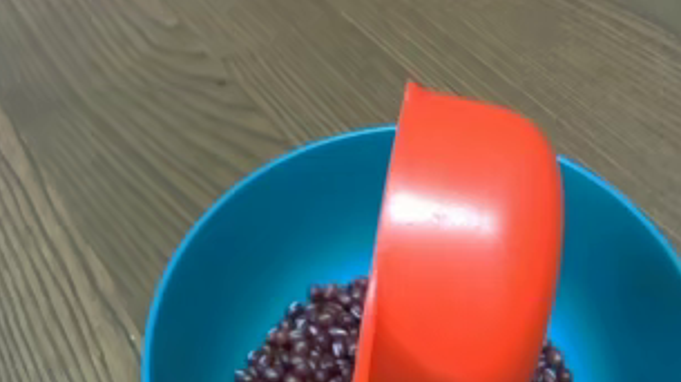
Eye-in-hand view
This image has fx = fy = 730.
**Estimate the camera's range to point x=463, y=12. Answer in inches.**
19 in

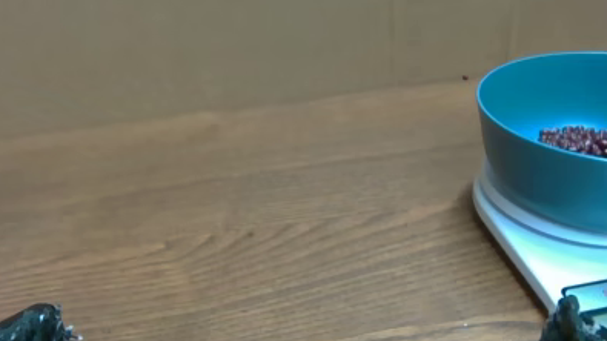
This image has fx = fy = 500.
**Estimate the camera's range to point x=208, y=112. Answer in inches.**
24 in

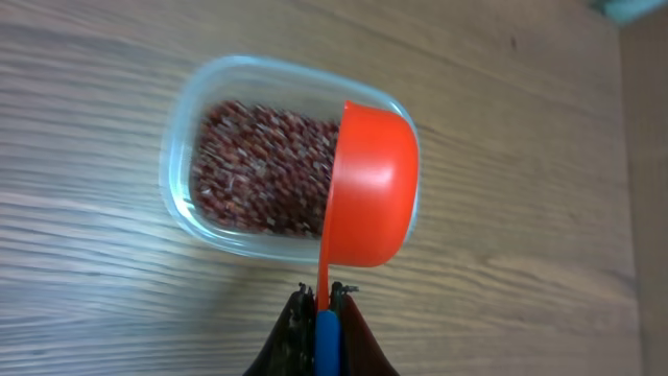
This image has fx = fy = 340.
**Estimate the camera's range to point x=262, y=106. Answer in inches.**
10 in

